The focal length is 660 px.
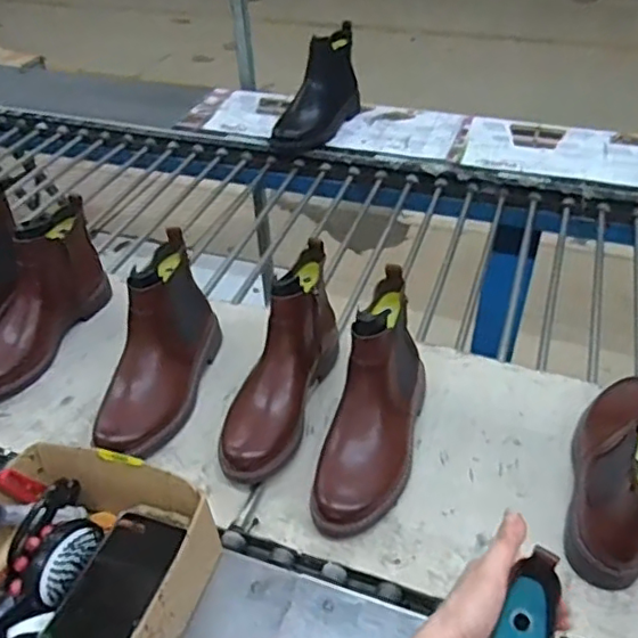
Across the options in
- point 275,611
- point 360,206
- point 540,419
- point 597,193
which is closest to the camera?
point 275,611

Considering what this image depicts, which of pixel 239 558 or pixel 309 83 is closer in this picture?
pixel 239 558

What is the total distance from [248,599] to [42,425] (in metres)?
0.365

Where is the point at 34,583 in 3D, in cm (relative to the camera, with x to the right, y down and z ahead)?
(-24.4, 22.7, 56.3)

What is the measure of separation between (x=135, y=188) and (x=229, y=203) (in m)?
0.210

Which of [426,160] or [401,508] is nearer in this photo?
[401,508]

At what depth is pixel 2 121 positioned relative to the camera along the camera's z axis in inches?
58.90

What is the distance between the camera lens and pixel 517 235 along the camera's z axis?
1.155 metres

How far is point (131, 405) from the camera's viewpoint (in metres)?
0.782

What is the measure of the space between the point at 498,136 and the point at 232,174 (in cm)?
53.3

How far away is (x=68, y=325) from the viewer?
0.914 meters

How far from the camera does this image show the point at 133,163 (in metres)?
1.395

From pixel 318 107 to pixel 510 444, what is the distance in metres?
0.796

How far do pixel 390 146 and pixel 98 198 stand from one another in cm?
63.1

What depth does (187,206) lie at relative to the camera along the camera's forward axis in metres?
1.381

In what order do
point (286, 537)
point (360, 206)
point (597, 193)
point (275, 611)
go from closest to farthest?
point (275, 611)
point (286, 537)
point (597, 193)
point (360, 206)

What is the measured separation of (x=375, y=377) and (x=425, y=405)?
132mm

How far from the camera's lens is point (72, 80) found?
1.560 metres

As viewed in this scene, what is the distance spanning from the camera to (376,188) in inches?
49.19

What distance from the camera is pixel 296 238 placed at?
4.311 feet

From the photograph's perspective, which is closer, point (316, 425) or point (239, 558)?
point (239, 558)

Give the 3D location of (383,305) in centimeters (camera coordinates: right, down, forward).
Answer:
(7.5, -1.5, 76.2)

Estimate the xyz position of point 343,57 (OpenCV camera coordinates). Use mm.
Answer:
(49, -523, 1314)
